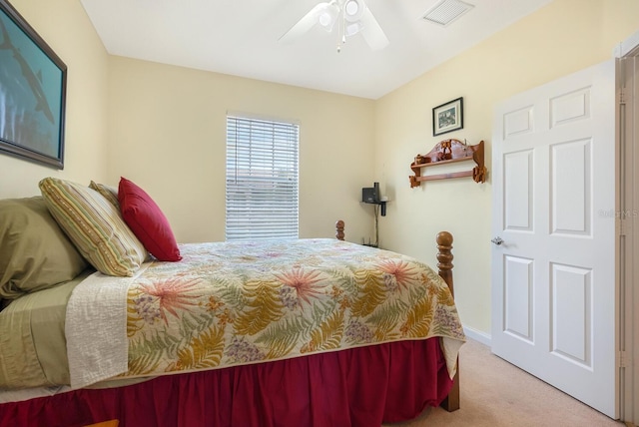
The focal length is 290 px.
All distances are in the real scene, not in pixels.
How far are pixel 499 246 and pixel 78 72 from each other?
3506 mm

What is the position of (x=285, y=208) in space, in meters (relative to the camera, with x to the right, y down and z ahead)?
(-0.42, -0.07, 3.56)

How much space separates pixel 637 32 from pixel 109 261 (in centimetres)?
282

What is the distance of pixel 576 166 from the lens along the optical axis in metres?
1.85

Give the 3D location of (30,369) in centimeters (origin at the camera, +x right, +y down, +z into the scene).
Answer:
(-89, 48, 90)

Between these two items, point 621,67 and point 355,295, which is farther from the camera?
point 621,67

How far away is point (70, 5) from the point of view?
1.98 metres

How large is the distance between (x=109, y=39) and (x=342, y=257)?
2829 millimetres

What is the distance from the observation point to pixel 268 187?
3484 millimetres

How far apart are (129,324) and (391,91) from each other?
12.1ft

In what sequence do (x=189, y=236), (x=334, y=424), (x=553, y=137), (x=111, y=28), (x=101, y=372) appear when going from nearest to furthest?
(x=101, y=372) < (x=334, y=424) < (x=553, y=137) < (x=111, y=28) < (x=189, y=236)

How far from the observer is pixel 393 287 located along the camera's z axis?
4.70ft

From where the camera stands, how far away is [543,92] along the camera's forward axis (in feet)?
6.67

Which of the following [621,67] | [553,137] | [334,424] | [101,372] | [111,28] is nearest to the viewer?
[101,372]

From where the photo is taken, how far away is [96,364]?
0.96 m

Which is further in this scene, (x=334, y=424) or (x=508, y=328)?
(x=508, y=328)

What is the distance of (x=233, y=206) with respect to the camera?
3.32 m

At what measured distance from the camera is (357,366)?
4.60 ft

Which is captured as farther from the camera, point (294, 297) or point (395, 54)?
point (395, 54)

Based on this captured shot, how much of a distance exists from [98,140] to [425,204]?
325 centimetres

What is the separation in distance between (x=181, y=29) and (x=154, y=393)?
8.70 feet

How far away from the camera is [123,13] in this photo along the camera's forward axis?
226 cm

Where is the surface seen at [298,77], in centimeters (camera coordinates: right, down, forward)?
(-24, -155, 333)
